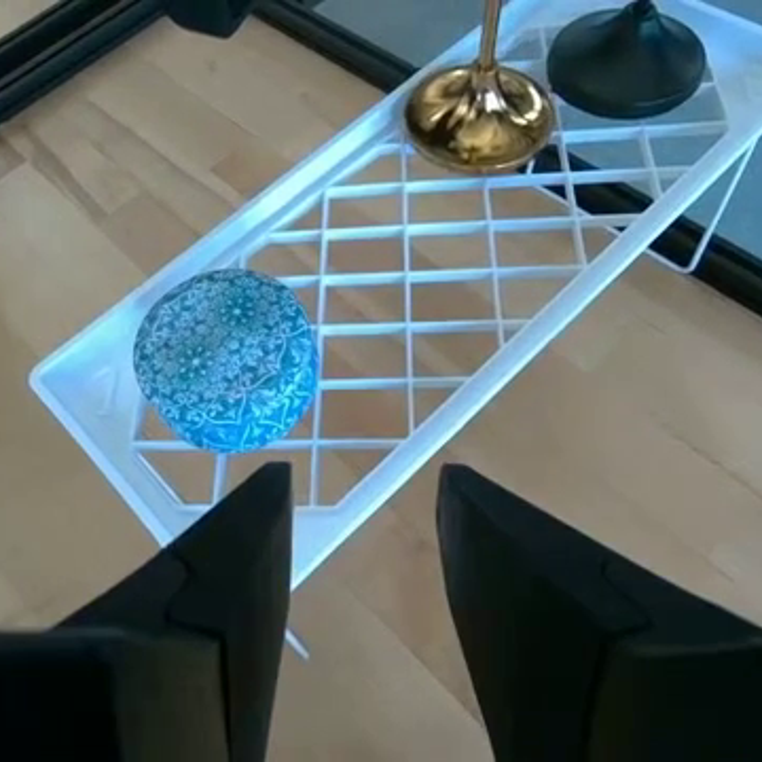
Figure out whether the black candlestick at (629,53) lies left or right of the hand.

Right!

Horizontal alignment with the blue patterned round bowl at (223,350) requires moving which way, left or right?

Left, I think.

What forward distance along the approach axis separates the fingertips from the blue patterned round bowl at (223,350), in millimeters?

Around 123 mm forward.

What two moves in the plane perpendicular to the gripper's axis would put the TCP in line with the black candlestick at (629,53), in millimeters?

It's 131 mm right and 84 mm up in the gripper's frame.

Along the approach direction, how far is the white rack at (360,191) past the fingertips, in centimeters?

22.5 cm ahead.

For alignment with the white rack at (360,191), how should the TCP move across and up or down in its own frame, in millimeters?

To center the white rack at (360,191) on the tool axis, the gripper moves 13 mm right and 26 mm up.

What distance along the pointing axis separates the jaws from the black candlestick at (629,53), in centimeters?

23.8 cm or so.

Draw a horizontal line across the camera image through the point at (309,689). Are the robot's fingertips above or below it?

The robot's fingertips appear above the point at (309,689) in the camera image.

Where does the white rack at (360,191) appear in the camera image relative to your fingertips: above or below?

The white rack at (360,191) appears above the fingertips in the camera image.

